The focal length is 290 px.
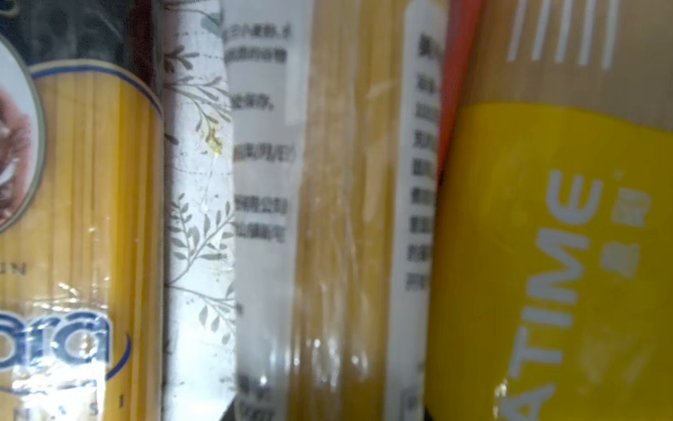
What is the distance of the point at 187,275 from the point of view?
4.19 inches

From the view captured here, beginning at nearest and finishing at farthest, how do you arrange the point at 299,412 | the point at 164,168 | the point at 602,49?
1. the point at 299,412
2. the point at 602,49
3. the point at 164,168

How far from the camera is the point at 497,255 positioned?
0.080 m

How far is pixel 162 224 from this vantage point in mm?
100

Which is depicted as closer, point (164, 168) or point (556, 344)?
point (556, 344)

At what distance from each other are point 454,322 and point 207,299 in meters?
0.086

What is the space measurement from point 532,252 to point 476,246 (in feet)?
0.043

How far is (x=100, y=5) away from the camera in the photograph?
0.080m

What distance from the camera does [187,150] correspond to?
10.3 cm

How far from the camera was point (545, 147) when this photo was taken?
77 millimetres

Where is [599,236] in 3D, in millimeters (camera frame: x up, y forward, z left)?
(-6, 78, -70)

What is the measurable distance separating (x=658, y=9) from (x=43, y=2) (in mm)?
167

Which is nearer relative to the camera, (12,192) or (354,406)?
(354,406)

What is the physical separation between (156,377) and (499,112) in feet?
0.460

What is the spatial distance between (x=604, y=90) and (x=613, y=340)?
0.062 m

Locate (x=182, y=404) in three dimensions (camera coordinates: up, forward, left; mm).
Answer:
(-70, 110, 60)

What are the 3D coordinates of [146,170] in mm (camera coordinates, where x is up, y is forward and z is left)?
(12, 92, 63)

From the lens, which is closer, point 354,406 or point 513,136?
point 354,406

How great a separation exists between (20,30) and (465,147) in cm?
13.1

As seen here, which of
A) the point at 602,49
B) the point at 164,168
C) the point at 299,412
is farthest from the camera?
the point at 164,168

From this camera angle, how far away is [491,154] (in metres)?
0.081

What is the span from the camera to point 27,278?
82 millimetres

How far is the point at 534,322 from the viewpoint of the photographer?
0.078m
